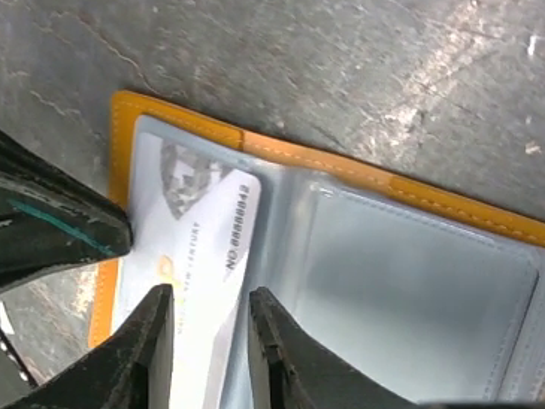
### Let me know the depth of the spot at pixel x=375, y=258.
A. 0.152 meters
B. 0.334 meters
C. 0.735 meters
A

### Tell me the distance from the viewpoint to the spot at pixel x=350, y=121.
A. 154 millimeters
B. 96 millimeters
A

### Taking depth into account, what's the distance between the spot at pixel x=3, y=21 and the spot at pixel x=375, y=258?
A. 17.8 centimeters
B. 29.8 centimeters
A

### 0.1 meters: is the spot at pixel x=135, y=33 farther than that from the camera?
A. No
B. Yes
B

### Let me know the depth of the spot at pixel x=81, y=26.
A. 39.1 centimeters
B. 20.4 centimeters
B

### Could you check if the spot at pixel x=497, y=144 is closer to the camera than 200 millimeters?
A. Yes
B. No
A

